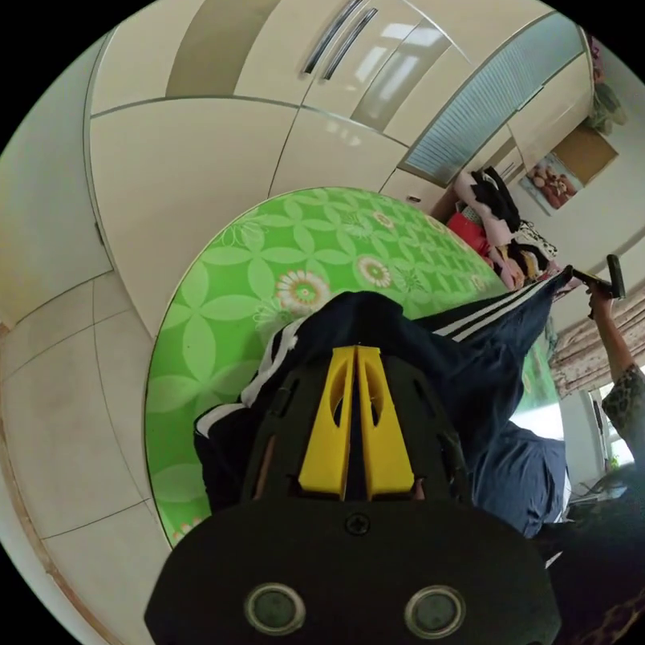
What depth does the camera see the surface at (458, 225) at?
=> 127.1 centimetres.
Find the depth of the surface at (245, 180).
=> 64.3 centimetres.
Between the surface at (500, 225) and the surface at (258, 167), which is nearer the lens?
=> The surface at (258, 167).
